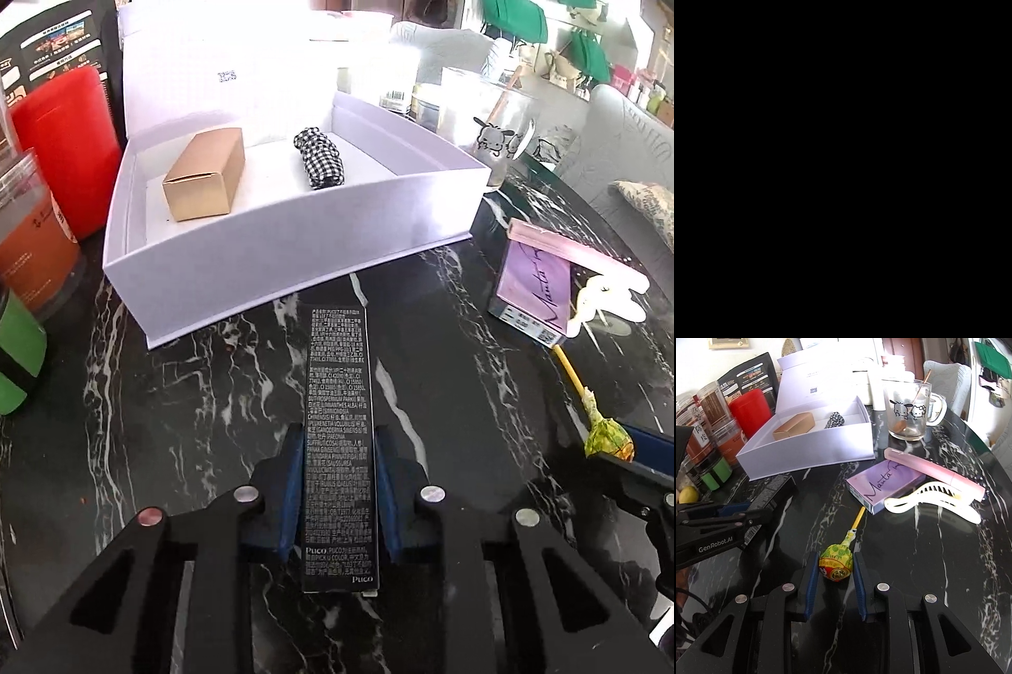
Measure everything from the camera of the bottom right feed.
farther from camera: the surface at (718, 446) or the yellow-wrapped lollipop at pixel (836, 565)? The surface at (718, 446) is farther.
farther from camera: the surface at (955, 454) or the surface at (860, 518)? The surface at (955, 454) is farther.
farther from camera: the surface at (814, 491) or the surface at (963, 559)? The surface at (814, 491) is farther.
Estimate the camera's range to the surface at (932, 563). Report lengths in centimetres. It's roughly 12.0 centimetres from the lens.
